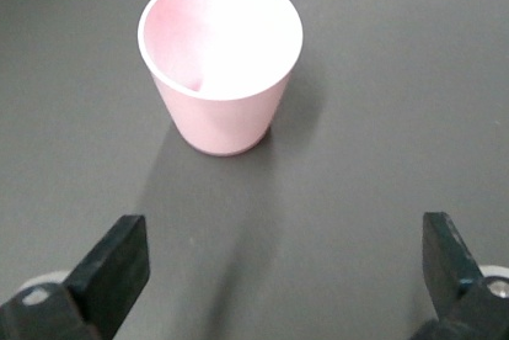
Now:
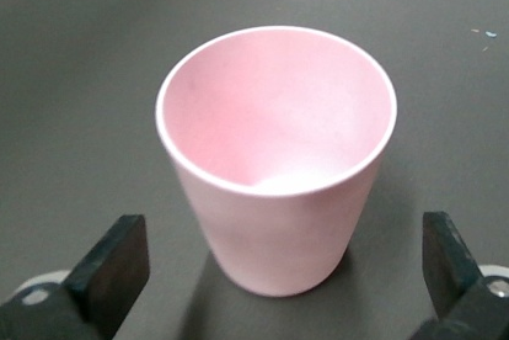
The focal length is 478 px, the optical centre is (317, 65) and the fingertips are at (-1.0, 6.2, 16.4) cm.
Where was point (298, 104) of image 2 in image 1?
[242, 25]
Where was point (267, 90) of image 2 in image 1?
[220, 14]
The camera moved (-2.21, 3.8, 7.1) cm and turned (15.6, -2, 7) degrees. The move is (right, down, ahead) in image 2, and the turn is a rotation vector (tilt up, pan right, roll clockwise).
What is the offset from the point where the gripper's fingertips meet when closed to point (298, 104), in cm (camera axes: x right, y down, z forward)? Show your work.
Match in image 1: (242, 25)
Lens distortion: small
Corrected for the turn = (242, 25) rotated by (-15.6, 2, -7) degrees = (262, 165)
Shift in y = 165 - 104 = 61 px
Pixels from centre = 165 - 65 = 100 px
Depth = (focal length * move down - pixels from centre * move ahead) / shift = (478 * 3.8 - 100 * 7.1) / 61 = (1816.4 - 710) / 61 = 1106.4 / 61 = 18.1 cm
Right of the camera = (x - centre x) * depth / focal length = (298 - 317) * 18.1 / 478 = -0.7 cm
Down from the camera = (y - centre y) * depth / focal length = (104 - 65) * 18.1 / 478 = 1.5 cm
From the fingertips = (right, down, depth) - fingertips = (-0.7, 1.5, 18.1) - (-1.0, 6.2, 16.4) = (0.3, -4.7, 1.7) cm
Between the fingers? no
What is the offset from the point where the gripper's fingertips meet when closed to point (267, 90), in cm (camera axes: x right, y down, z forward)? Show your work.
Match in image 1: (220, 14)
Lens distortion: small
Corrected for the turn = (220, 14) rotated by (-15.6, 2, -7) degrees = (239, 156)
Shift in y = 156 - 90 = 66 px
Pixels from centre = 156 - 65 = 91 px
Depth = (focal length * move down - pixels from centre * move ahead) / shift = (478 * 3.8 - 91 * 7.1) / 66 = (1816.4 - 646.1) / 66 = 1170.3 / 66 = 17.7 cm
Right of the camera = (x - centre x) * depth / focal length = (267 - 317) * 17.7 / 478 = -1.9 cm
Down from the camera = (y - centre y) * depth / focal length = (90 - 65) * 17.7 / 478 = 0.9 cm
From the fingertips = (right, down, depth) - fingertips = (-1.9, 0.9, 17.7) - (-1.0, 6.2, 16.4) = (-0.9, -5.3, 1.3) cm
Between the fingers? no
